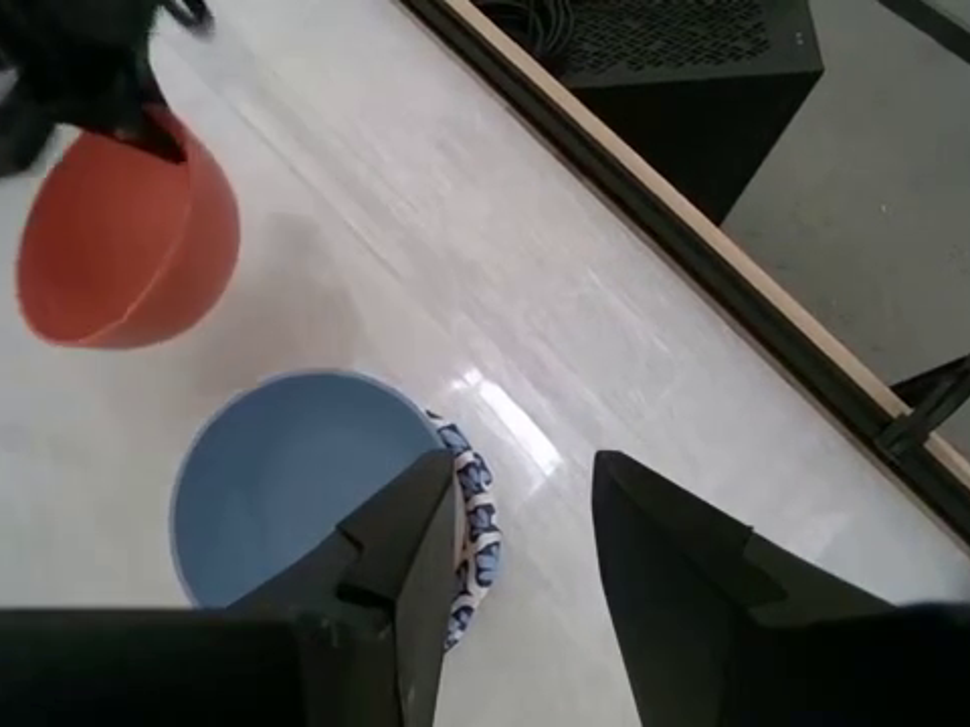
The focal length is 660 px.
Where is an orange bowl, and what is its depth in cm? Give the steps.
Location: (130, 249)
Edge pixels: (25, 229), (237, 229)
Size in the image = 237 − 25 = 212 px
Real size ≈ 14.0 cm
Distance = focal length × real size ÷ size in the image = 660 × 14.0 ÷ 212 = 43.6 cm
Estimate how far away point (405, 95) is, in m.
0.570
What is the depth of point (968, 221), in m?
1.450
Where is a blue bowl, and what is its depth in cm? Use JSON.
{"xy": [318, 435], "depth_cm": 39.2}
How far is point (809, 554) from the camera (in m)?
0.426
